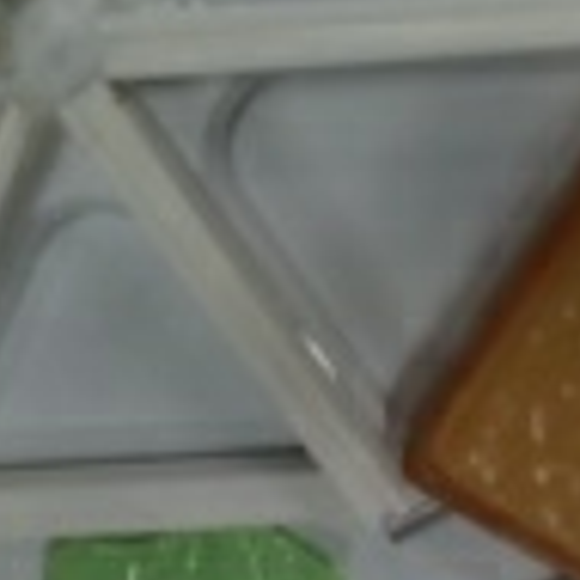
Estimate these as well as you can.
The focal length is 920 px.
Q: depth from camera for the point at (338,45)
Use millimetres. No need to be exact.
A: 125 millimeters.
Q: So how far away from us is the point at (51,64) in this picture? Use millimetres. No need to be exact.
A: 127 millimeters.
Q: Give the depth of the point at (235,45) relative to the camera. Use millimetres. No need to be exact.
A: 125 millimeters.
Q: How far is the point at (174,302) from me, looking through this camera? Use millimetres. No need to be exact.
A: 153 millimeters.
